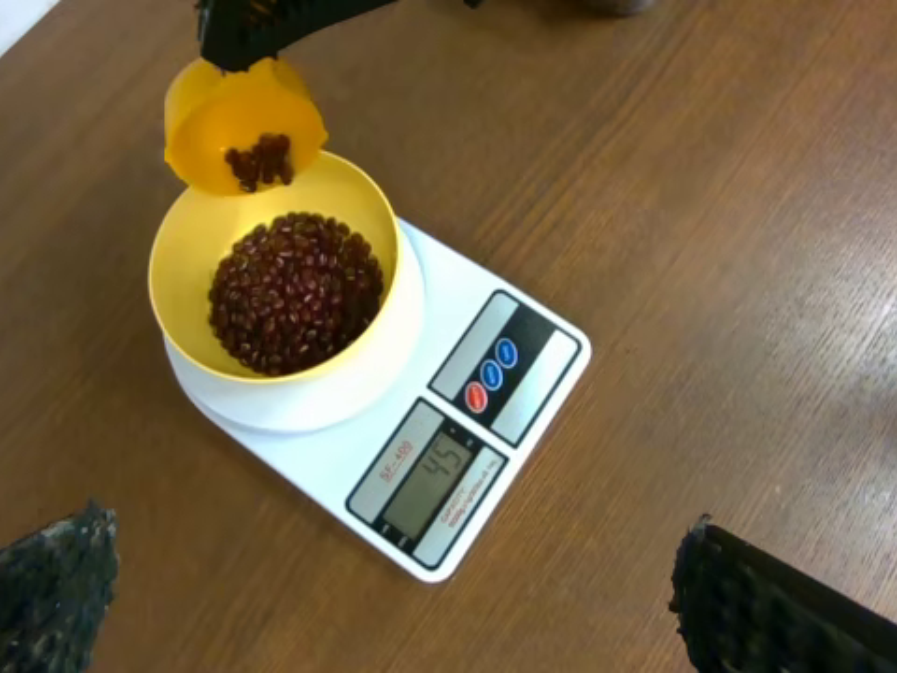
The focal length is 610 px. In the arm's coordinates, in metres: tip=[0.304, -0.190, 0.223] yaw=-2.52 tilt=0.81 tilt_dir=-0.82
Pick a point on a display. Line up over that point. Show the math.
Display: at (432, 481)
Going straight down, the gripper lands at: (459, 557)
Gap right in the image ≈ -0.013 m
Gap up in the image ≈ 0.037 m
Image right, in the arm's axes = (cos(yaw), sin(yaw)) = (cos(-2.52), sin(-2.52)) = (-0.813, -0.582)
Image up, in the arm's axes = (-sin(yaw), cos(yaw)) = (0.582, -0.813)
Move = gap right × image right + gap up × image up = -0.013 × (-0.813, -0.582) + 0.037 × (0.582, -0.813) = (0.032, -0.023) m
Goal = tip + move = (0.304, -0.190) + (0.032, -0.023) = (0.336, -0.213) m
Length of the move = √(0.032² + (-0.023)²) = 0.039 m
Already lined up (within 0.02 m)? 0.039 ≥ 0.02, so no
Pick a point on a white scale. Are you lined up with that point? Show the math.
White scale: at (526, 440)
Going straight down, the gripper lands at: (459, 557)
Gap right in the image ≈ 0.035 m
Gap up in the image ≈ 0.057 m
Image right, in the arm's axes = (cos(yaw), sin(yaw)) = (cos(-2.52), sin(-2.52)) = (-0.813, -0.582)
Image up, in the arm's axes = (-sin(yaw), cos(yaw)) = (0.582, -0.813)
Move = gap right × image right + gap up × image up = 0.035 × (-0.813, -0.582) + 0.057 × (0.582, -0.813) = (0.005, -0.067) m
Goal = tip + move = (0.304, -0.190) + (0.005, -0.067) = (0.309, -0.257) m
Length of the move = √(0.005² + (-0.067)²) = 0.067 m
Lined up (within 0.02 m)? 0.067 ≥ 0.02, so no
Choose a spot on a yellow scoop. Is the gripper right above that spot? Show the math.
Yellow scoop: at (249, 124)
Going straight down, the gripper lands at: (459, 557)
Gap right in the image ≈ -0.075 m
Gap up in the image ≈ 0.160 m
Image right, in the arm's axes = (cos(yaw), sin(yaw)) = (cos(-2.52), sin(-2.52)) = (-0.813, -0.582)
Image up, in the arm's axes = (-sin(yaw), cos(yaw)) = (0.582, -0.813)
Move = gap right × image right + gap up × image up = -0.075 × (-0.813, -0.582) + 0.160 × (0.582, -0.813) = (0.154, -0.086) m
Goal = tip + move = (0.304, -0.190) + (0.154, -0.086) = (0.458, -0.276) m
Length of the move = √(0.154² + (-0.086)²) = 0.176 m
Lined up (within 0.02 m)? 0.176 ≥ 0.02, so no
